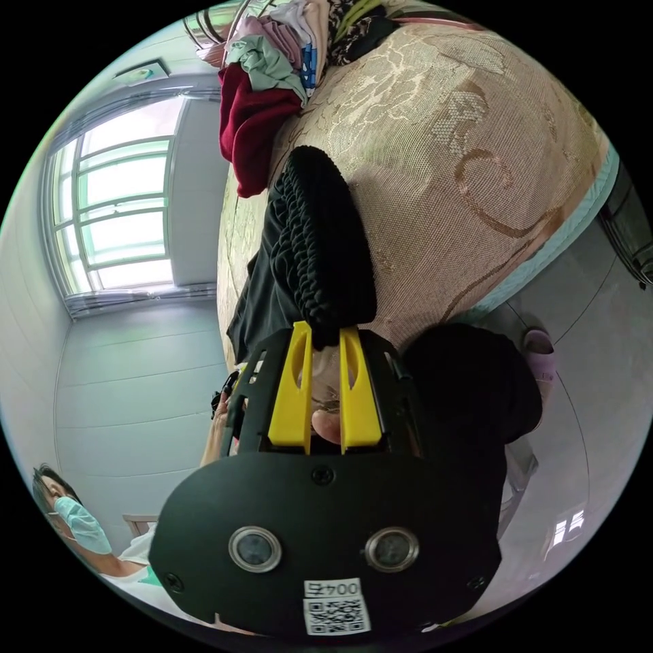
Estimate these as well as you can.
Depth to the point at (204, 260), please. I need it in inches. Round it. 105
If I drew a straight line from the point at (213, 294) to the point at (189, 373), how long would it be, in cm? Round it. 153
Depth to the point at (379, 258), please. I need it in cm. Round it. 20
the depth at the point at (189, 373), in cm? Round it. 257
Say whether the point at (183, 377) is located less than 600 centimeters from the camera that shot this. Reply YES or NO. YES
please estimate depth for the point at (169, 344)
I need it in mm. 2603
